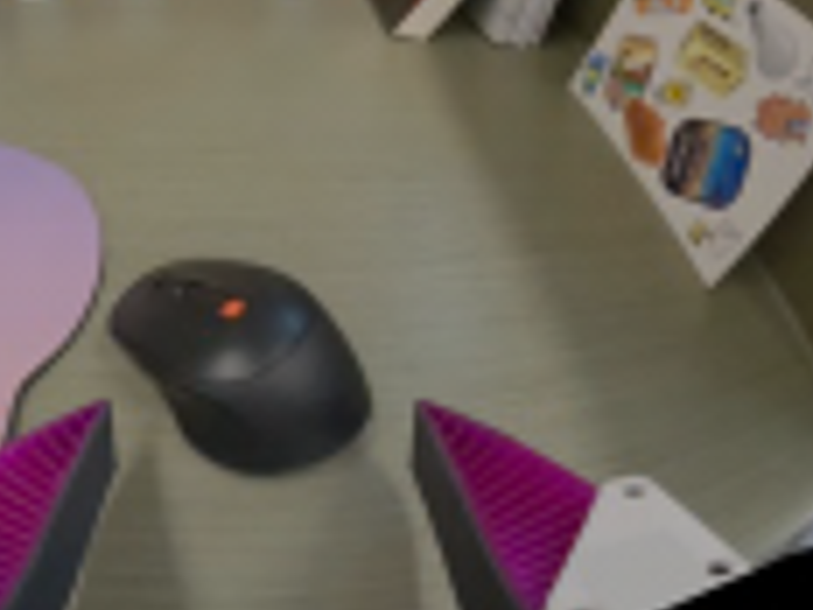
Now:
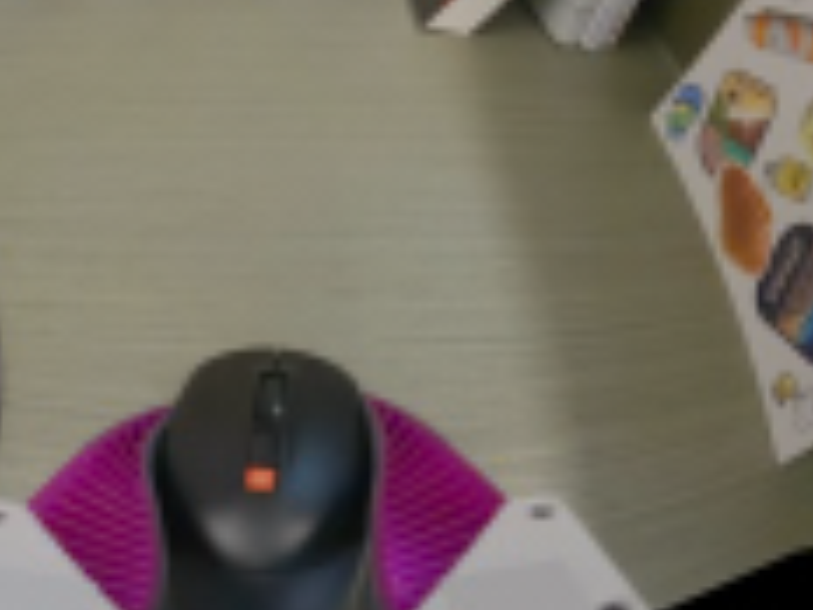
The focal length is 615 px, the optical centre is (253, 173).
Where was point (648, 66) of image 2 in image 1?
[566, 53]
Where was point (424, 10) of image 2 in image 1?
[390, 22]
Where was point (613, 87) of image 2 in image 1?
[540, 70]
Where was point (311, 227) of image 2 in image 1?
[323, 147]
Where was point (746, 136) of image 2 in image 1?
[639, 76]
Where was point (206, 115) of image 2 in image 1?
[236, 87]
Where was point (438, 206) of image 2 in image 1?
[411, 135]
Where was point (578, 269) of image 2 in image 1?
[518, 169]
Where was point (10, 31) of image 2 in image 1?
[66, 40]
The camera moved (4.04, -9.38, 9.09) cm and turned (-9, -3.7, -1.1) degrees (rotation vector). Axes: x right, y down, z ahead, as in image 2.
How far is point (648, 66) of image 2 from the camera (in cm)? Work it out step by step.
Match in image 1: (566, 53)
Lens distortion: too large to triangulate
Depth ≈ 33.5 cm
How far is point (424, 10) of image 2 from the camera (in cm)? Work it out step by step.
Match in image 1: (390, 22)
Lens distortion: too large to triangulate
Depth ≈ 36.2 cm
